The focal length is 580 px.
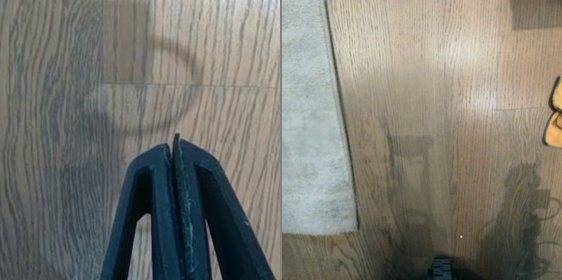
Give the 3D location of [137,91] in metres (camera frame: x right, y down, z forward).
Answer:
(-0.004, -0.036, 0.438)

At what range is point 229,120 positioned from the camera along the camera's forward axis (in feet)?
1.454

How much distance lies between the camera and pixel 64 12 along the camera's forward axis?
0.420 metres

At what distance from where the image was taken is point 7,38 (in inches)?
16.80

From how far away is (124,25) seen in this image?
16.63 inches

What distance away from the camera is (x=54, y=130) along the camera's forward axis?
44.9 centimetres

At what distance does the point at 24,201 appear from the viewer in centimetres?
46.9

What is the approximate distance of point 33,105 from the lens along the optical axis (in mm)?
443

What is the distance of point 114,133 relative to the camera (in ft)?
1.472

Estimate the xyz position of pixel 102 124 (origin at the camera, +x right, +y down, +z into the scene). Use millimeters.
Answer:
(-31, -12, 446)

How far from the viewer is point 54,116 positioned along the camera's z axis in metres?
0.446

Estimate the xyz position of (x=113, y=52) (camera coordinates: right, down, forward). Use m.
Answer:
(-0.021, -0.063, 0.429)

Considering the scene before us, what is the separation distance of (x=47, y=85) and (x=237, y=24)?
0.145 metres
